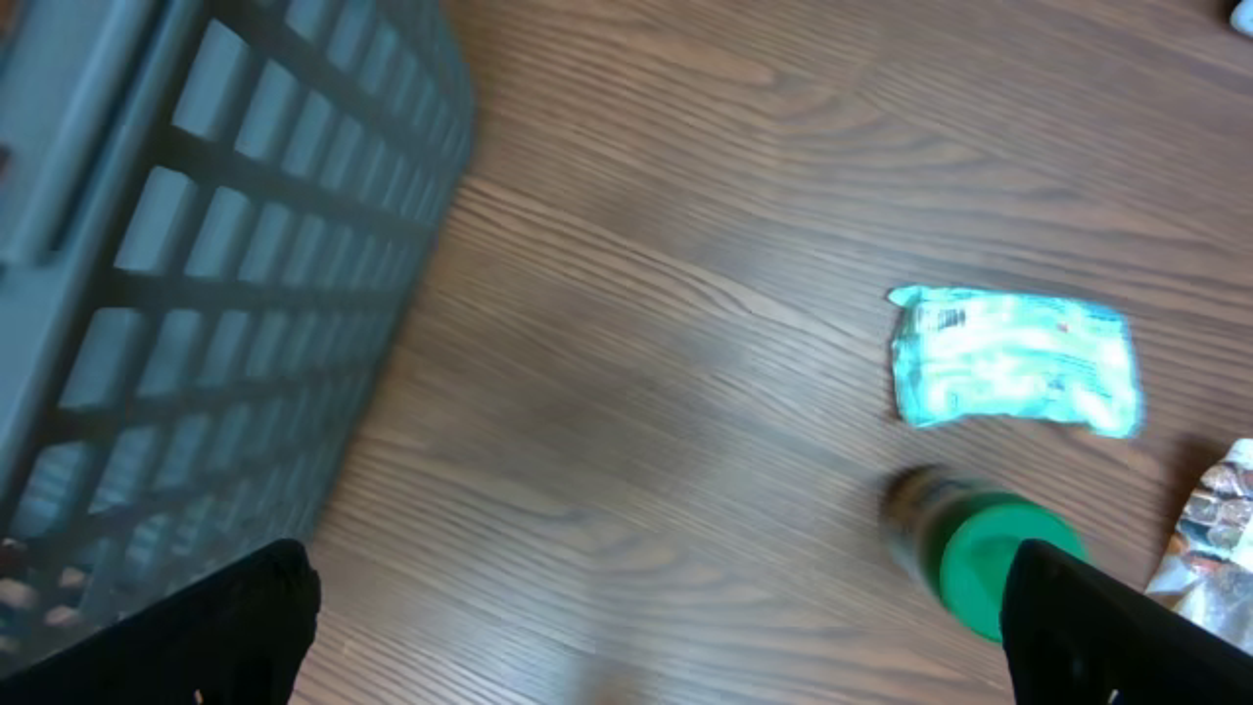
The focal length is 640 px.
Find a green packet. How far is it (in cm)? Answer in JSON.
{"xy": [1020, 355], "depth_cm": 33.6}
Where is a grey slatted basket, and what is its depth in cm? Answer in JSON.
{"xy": [224, 277], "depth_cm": 18.4}
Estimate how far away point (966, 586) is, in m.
0.29
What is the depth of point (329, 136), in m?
0.21
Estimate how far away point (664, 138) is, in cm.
37.6
